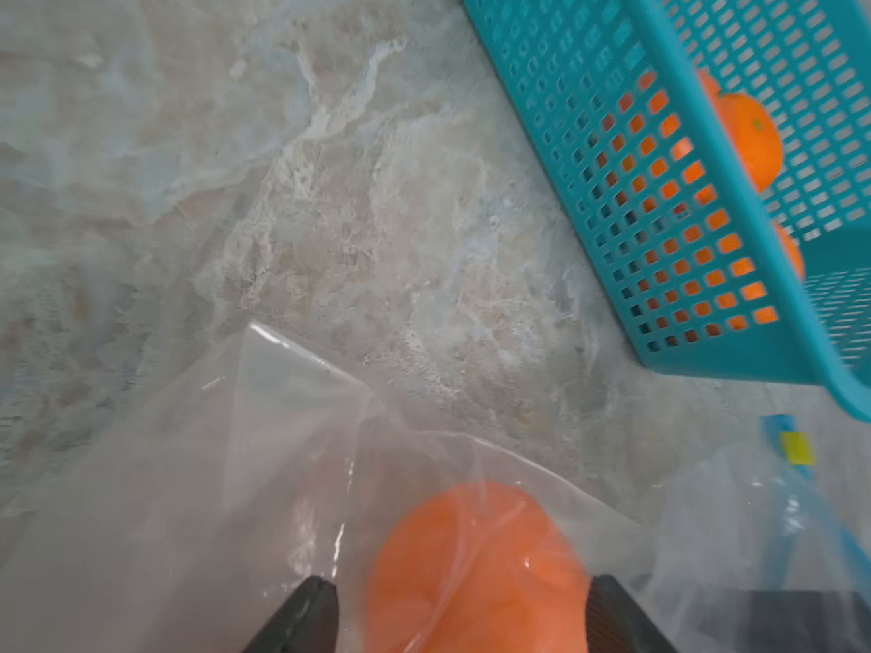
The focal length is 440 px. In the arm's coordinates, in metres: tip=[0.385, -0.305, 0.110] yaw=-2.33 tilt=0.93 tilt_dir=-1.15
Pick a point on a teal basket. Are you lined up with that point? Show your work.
Teal basket: pixel (602, 8)
Going straight down, the gripper lands at: (360, 552)
Gap right in the image ≈ 0.066 m
Gap up in the image ≈ 0.207 m
Image right, in the arm's axes = (cos(yaw), sin(yaw)) = (cos(-2.33), sin(-2.33)) = (-0.688, -0.725)
Image up, in the arm's axes = (-sin(yaw), cos(yaw)) = (0.725, -0.688)
Move = gap right * image right + gap up * image up = 0.066 * (-0.688, -0.725) + 0.207 * (0.725, -0.688) = (0.105, -0.190) m
Target = tip + move = (0.385, -0.305) + (0.105, -0.190) = (0.490, -0.495) m
Distance to move = sqrt(0.105^2 + (-0.190)^2) = 0.217 m
Lined up (within 0.02 m)? 0.217 >= 0.02, so no
